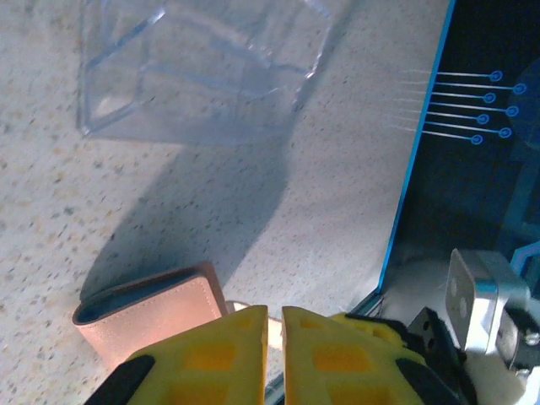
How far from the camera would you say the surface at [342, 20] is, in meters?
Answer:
Approx. 0.303 m
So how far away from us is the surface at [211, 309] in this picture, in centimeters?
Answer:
Approx. 21.0 cm
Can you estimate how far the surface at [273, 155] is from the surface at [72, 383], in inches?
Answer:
Approx. 8.2 in
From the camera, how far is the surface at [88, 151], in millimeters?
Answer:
Approx. 160 mm
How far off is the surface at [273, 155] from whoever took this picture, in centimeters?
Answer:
Approx. 27.9 cm
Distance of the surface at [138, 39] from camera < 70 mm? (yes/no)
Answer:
No
